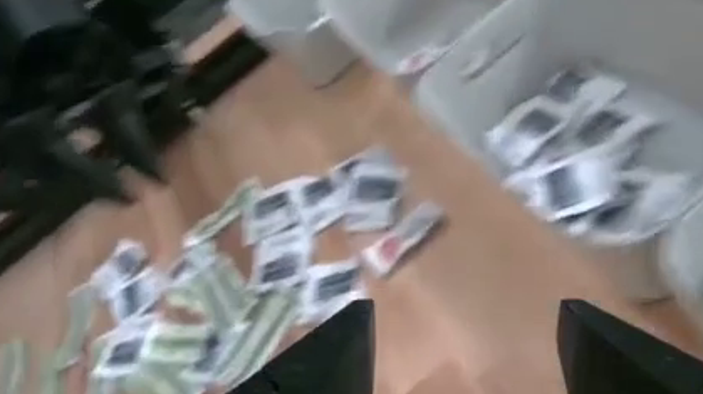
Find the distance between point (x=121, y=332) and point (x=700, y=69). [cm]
It comes to 49.1 centimetres.
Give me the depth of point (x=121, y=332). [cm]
Maybe 49.9 centimetres.
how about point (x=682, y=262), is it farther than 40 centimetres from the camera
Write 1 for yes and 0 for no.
0
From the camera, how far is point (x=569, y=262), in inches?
Approximately 12.4 inches.
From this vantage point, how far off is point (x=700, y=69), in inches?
About 11.7 inches from the camera.
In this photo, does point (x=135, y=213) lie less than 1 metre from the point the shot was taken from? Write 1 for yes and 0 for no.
1
